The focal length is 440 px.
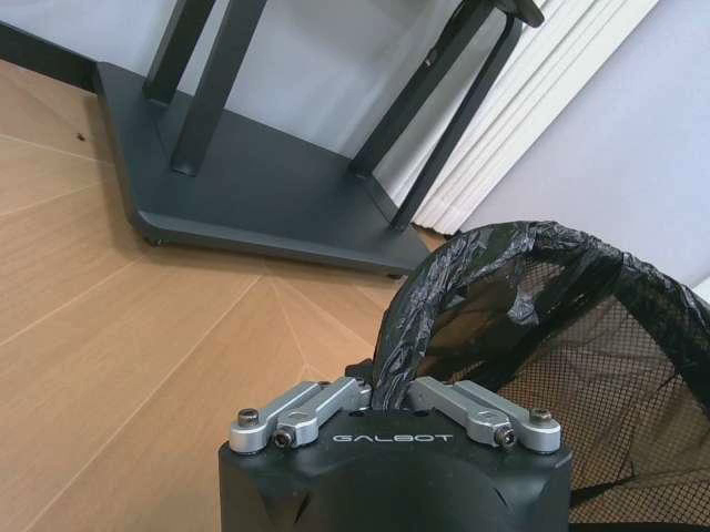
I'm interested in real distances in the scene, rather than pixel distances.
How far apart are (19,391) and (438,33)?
43.04 inches

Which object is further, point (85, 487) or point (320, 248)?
point (320, 248)

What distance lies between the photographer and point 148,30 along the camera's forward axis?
2.649 feet

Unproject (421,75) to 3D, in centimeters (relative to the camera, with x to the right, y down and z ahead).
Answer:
(15.1, -45.4, 101.2)

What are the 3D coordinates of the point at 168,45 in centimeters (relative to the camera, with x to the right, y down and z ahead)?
(-31.4, -37.6, 72.4)

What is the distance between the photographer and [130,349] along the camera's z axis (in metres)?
0.505

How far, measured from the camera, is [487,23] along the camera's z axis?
102.8 cm

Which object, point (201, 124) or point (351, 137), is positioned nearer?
point (201, 124)

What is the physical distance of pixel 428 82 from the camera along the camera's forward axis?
1.012m

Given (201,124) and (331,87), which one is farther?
(331,87)

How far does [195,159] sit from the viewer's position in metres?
0.666

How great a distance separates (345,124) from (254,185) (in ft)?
1.552

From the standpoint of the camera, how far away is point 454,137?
37.39 inches

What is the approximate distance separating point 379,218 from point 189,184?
48.2 centimetres

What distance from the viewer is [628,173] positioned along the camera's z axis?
1148 mm

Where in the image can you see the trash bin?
(577, 334)

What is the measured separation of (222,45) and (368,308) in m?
0.523

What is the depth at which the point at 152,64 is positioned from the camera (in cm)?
76.4
